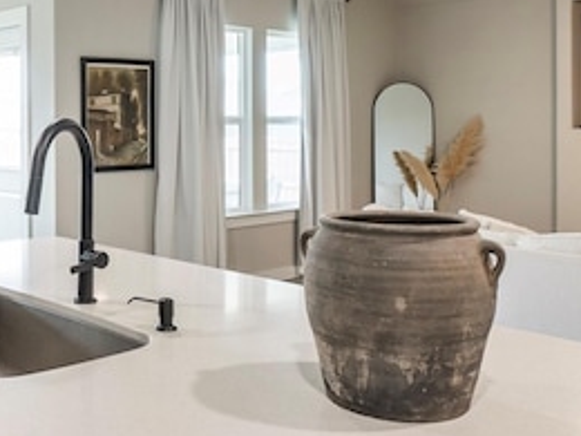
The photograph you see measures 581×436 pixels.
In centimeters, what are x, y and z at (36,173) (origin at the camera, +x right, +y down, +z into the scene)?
(-55, -10, 163)

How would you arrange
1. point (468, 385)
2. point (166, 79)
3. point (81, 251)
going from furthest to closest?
1. point (166, 79)
2. point (81, 251)
3. point (468, 385)

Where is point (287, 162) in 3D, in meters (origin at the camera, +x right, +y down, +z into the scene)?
(-0.04, -0.47, 6.40)

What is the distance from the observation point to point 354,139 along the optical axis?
7.00 m

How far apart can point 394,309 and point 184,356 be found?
0.49 metres

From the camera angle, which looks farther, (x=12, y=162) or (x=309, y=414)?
(x=12, y=162)

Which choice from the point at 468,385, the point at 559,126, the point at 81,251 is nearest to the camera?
the point at 468,385

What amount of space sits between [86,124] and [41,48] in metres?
0.56

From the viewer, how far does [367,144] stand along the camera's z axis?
23.5 feet

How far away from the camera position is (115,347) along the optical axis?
63.8 inches

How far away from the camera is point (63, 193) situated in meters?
4.65

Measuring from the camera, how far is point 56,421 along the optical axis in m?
1.13

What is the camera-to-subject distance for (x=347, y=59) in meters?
6.76

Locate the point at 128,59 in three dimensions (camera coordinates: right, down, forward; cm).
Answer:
(-107, -104, 493)

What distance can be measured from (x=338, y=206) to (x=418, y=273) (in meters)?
5.70

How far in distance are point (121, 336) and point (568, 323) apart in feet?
7.39

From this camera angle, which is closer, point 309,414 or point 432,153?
point 309,414

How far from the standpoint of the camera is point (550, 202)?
6.79 metres

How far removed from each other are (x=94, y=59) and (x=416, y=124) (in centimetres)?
343

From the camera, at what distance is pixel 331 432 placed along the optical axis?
1.14 metres

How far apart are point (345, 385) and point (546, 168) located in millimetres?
5970

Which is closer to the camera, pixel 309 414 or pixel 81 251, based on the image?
pixel 309 414

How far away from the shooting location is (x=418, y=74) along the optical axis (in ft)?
24.2
